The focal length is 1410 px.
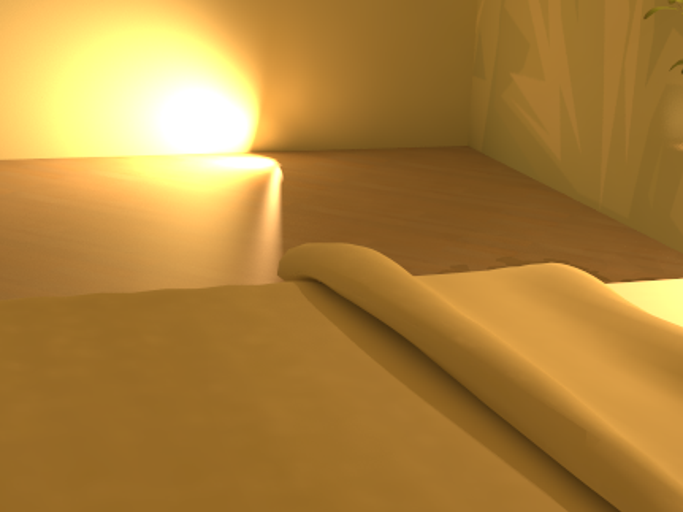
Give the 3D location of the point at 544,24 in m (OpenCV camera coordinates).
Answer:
(0.70, -0.80, 4.85)

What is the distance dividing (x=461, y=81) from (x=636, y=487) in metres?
4.01

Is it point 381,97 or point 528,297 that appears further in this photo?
point 381,97

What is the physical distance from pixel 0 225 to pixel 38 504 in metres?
2.70

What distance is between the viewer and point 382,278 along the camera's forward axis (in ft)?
6.90

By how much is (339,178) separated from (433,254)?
3.04 feet

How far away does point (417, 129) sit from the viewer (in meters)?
5.40

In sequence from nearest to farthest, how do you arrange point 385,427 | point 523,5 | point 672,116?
point 385,427, point 672,116, point 523,5

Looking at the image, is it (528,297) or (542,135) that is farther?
(542,135)

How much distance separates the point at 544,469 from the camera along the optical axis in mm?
1644

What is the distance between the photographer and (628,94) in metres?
4.36

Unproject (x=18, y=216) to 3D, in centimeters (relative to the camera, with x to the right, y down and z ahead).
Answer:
(-97, -12, 419)

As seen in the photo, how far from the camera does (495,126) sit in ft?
17.2

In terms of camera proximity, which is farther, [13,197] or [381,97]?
[381,97]

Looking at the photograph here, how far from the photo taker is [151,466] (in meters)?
1.59

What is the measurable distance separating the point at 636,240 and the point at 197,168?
5.09 ft

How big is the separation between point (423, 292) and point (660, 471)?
60 centimetres

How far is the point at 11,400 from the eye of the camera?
1755mm

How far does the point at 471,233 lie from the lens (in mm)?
4235

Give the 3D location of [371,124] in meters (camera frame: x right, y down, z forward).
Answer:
(0.11, -0.50, 5.32)

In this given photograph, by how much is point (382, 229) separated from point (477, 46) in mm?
1383

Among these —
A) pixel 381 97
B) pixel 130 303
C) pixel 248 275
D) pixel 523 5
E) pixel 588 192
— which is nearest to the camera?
pixel 130 303

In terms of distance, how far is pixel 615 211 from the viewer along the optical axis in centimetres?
447
